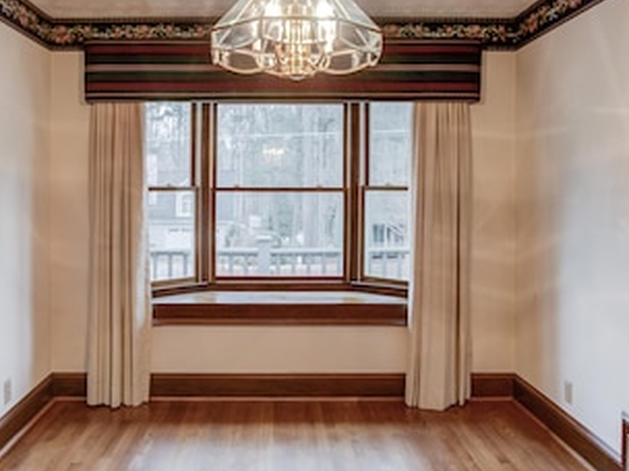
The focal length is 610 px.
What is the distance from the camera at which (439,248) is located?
4012 millimetres

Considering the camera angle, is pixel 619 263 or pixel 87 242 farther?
pixel 87 242

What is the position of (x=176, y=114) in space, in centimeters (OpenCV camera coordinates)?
(-99, -86, 421)

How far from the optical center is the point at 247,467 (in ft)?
10.4

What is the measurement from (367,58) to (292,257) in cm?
247

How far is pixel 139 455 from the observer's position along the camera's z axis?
10.8ft

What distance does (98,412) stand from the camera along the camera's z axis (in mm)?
3876

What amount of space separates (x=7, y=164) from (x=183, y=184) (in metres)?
1.26

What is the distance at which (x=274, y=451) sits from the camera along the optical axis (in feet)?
11.1

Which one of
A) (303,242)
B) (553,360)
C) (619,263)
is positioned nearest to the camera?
(619,263)

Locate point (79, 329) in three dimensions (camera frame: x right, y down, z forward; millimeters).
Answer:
(-1584, 626, 4014)

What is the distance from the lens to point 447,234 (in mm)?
4007

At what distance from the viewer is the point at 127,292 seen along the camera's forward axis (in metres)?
3.91

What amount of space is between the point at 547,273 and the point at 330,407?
1.59 meters

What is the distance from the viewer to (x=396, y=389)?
13.8ft

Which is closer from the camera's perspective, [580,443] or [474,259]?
[580,443]

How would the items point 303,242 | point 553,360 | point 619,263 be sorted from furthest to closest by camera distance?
point 303,242, point 553,360, point 619,263

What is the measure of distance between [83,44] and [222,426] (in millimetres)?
2590

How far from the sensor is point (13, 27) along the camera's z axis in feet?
10.8

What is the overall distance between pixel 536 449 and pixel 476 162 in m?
1.76

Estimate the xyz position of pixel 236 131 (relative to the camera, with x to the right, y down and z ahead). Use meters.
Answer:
(-0.57, -0.76, 4.30)

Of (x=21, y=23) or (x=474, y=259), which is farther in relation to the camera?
(x=474, y=259)

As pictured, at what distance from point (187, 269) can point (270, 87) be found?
4.72 feet
